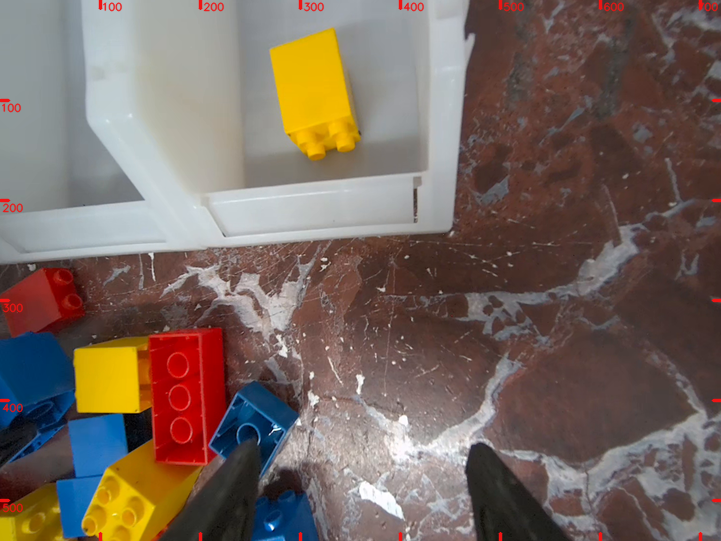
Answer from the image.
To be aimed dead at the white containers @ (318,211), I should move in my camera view up.
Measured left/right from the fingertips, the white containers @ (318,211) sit 16 mm to the left.
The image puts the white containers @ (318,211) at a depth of 145 mm.
